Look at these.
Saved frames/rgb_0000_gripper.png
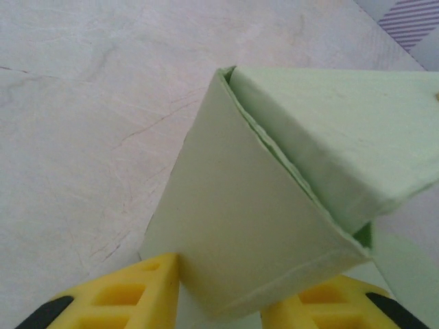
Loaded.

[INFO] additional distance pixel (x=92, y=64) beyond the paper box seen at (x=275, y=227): 118 millimeters.
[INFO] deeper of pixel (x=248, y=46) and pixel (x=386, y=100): Pixel (x=248, y=46).
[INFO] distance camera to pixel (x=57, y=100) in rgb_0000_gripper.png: 145 millimeters.
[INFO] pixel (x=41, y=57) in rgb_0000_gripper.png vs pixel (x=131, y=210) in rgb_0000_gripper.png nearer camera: Pixel (x=131, y=210) in rgb_0000_gripper.png.
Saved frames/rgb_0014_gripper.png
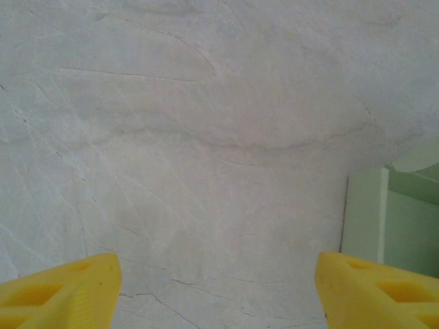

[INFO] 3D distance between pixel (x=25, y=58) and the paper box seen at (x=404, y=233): 347 millimeters.
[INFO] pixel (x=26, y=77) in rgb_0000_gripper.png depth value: 144 millimeters.
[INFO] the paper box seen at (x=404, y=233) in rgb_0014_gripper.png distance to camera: 248 millimeters.
